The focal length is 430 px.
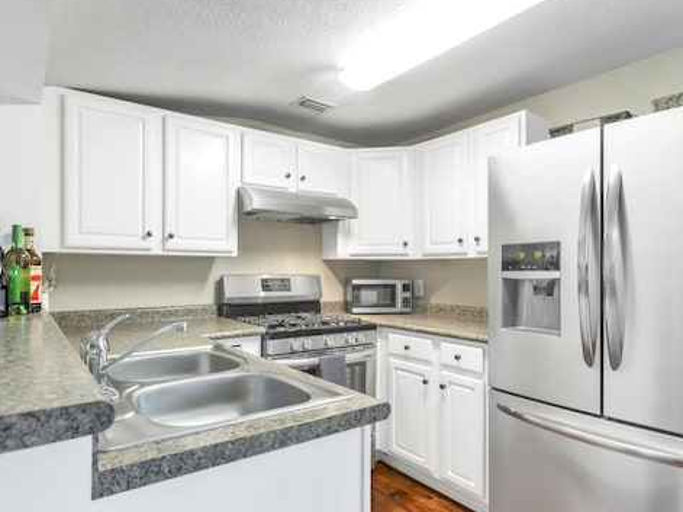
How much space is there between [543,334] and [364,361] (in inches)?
44.7

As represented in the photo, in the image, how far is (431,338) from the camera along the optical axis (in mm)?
2462

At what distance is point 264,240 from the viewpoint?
3.06 meters

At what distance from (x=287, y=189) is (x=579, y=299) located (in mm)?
1792

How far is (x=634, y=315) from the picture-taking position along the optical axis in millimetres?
1592

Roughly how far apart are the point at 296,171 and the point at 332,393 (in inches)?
81.0

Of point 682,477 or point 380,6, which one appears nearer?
point 682,477

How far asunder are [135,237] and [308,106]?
1.33m

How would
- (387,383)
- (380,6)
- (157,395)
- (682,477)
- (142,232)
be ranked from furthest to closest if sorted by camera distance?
(387,383)
(142,232)
(380,6)
(682,477)
(157,395)

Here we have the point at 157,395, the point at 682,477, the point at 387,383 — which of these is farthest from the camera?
the point at 387,383

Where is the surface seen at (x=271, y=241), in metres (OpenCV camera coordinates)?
(-0.52, -0.10, 3.10)

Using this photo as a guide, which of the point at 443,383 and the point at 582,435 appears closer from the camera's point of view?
the point at 582,435

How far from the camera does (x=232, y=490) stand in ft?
2.49

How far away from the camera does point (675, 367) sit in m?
1.50

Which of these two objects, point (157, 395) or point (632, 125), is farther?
point (632, 125)

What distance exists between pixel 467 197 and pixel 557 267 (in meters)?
0.96

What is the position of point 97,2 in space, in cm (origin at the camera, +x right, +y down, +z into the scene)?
(-95, -98, 161)

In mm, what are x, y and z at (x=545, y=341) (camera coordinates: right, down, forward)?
(821, 352, 1814)

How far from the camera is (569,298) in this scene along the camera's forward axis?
1759 millimetres

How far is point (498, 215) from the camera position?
2.06 meters

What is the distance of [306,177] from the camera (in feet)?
9.60

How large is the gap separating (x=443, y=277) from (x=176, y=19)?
233cm

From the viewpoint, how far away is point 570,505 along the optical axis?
5.63 feet
